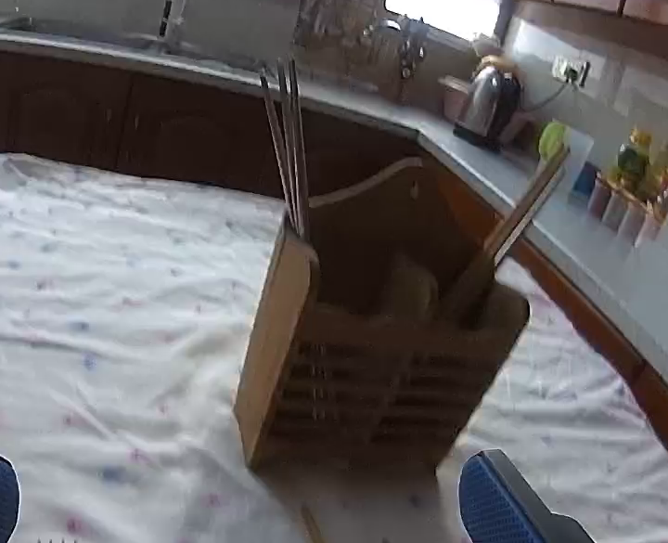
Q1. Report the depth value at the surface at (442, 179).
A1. About 127.8 cm from the camera.

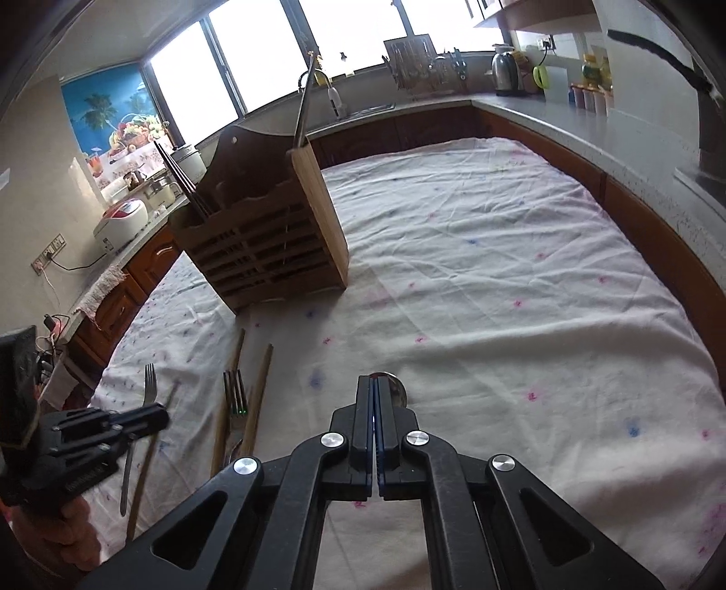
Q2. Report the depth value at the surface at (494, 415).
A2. About 14.5 cm from the camera.

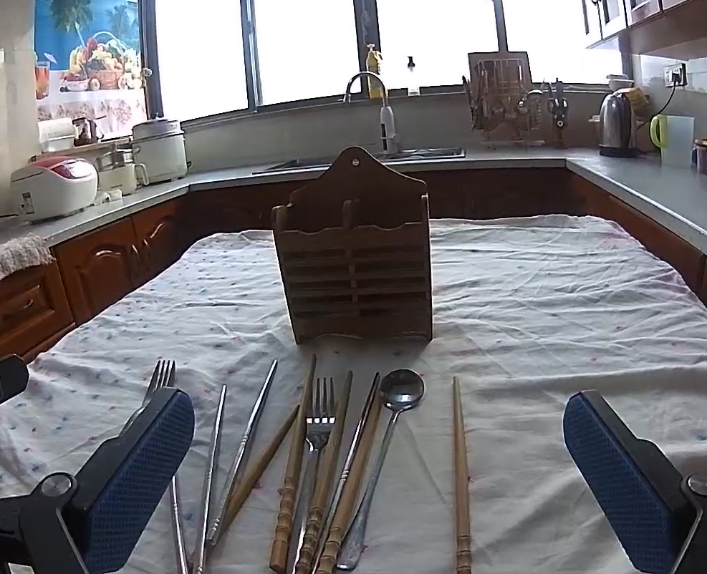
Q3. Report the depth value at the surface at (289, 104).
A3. About 210.5 cm from the camera.

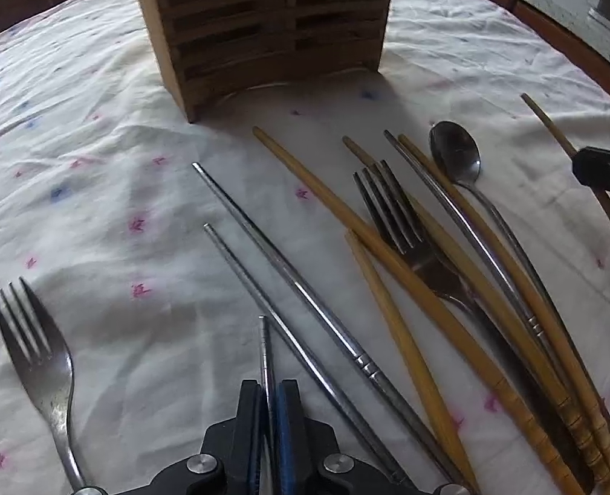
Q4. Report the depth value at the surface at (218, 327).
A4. About 13.3 cm from the camera.

